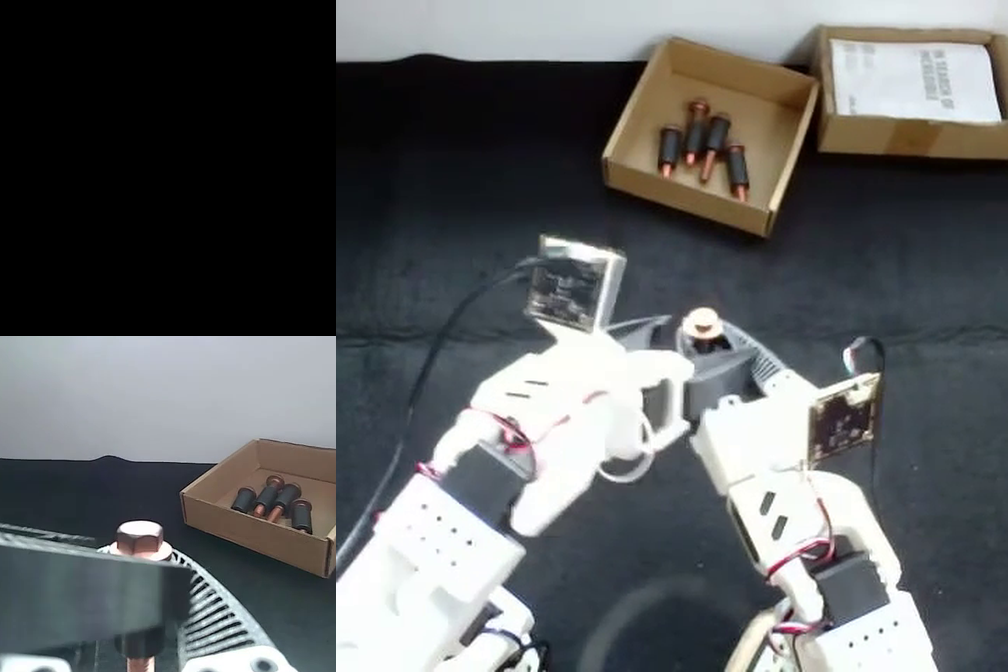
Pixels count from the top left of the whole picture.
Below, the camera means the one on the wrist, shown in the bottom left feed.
- viewer distance to the upright copper bolt near 140,541 (centimeters): 13
- the dark sleeve near 135,639 depth (from camera) (centimeters): 12
- lens-to-spot at 159,394 distance (centimeters): 49
- real distance the dark sleeve near 135,639 to the upright copper bolt near 140,541 (centimeters): 3
